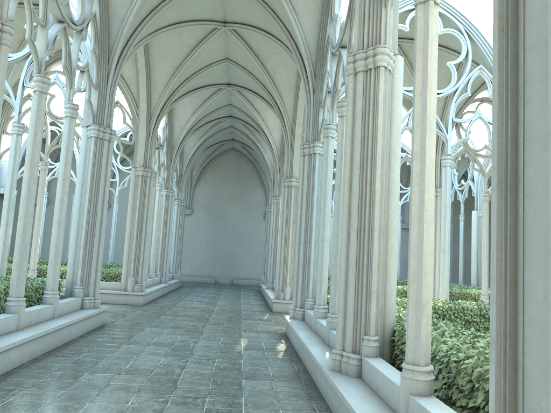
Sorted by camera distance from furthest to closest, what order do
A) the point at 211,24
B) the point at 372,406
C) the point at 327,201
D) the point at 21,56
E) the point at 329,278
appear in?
the point at 329,278 → the point at 211,24 → the point at 21,56 → the point at 327,201 → the point at 372,406

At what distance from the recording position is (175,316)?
38.9ft

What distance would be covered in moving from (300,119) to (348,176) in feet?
30.7

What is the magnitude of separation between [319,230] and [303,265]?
165cm

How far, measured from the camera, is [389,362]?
531 centimetres

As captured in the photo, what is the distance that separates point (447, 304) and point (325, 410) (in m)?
5.00

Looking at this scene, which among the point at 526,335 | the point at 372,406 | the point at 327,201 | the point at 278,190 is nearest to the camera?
the point at 526,335

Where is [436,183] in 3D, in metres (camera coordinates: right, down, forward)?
(5.10, -0.72, 15.10)

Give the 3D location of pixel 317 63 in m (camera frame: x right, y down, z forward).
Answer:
(0.89, -3.05, 10.20)

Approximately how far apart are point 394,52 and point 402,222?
23185 millimetres

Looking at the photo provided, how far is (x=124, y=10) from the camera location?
9.75m

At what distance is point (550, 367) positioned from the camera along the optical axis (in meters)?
1.68

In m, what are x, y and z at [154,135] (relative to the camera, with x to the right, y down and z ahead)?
(-3.74, -2.19, 14.76)

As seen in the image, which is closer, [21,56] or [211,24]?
[21,56]

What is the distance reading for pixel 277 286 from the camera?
1452 centimetres

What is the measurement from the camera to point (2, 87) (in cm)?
543

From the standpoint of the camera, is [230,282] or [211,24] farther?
[230,282]

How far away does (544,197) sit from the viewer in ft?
6.25

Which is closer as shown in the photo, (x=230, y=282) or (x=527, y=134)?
(x=527, y=134)

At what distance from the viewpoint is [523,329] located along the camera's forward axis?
6.52 feet

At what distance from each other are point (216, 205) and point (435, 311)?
767 inches

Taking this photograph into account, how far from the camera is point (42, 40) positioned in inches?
283

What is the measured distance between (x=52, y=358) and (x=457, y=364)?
214 inches
